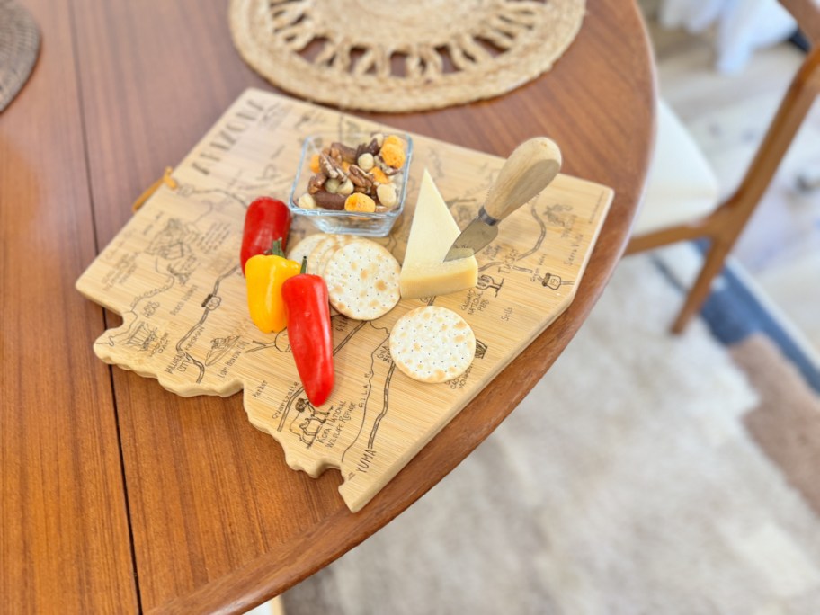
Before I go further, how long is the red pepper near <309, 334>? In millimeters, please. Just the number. 111
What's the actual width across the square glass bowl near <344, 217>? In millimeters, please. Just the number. 95
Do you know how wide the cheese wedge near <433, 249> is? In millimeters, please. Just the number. 56
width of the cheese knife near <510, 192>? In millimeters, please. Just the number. 27
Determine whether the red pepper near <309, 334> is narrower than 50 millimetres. Yes
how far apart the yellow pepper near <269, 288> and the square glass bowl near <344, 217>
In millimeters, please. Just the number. 89
